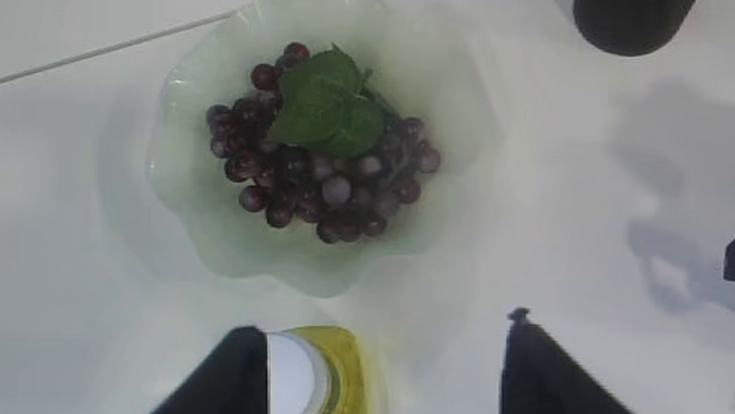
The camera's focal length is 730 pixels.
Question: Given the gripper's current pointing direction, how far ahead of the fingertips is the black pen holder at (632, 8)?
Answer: I'd say 40.1 centimetres.

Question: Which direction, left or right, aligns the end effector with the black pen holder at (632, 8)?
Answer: Right, no doubt.

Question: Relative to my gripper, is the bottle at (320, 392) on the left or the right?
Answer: left

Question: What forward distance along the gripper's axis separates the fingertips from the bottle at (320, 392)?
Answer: Something like 15.0 centimetres.

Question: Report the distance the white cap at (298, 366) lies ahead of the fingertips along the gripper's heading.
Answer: Close to 15.0 centimetres.

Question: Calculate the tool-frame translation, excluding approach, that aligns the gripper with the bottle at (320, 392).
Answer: To line the gripper up with the bottle at (320, 392) in its own frame, it should move 2.3 centimetres to the left and 11.4 centimetres down.

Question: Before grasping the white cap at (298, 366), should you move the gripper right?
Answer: no

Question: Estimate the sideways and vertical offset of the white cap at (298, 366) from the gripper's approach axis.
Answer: It's 3.2 centimetres to the left and 10.2 centimetres down in the gripper's frame.

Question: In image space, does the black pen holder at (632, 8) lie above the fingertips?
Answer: Yes.

